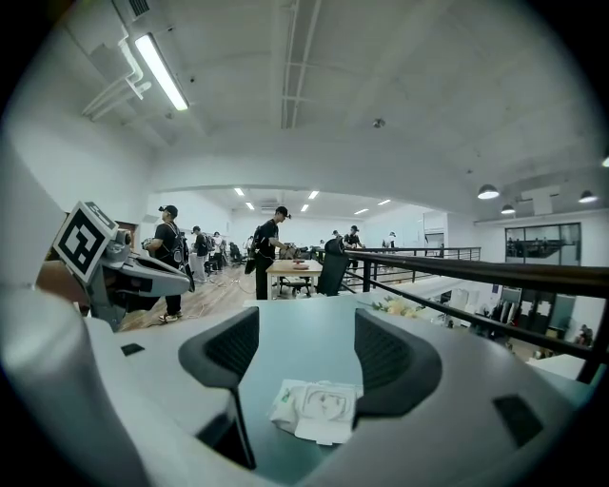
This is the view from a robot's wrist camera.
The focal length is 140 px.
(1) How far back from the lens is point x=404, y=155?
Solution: about 2.68 meters
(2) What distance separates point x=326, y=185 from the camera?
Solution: about 2.61 meters
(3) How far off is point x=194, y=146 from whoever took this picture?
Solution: about 2.17 meters
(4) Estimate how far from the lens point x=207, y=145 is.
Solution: about 2.22 meters
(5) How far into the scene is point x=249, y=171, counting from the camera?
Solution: about 2.38 meters
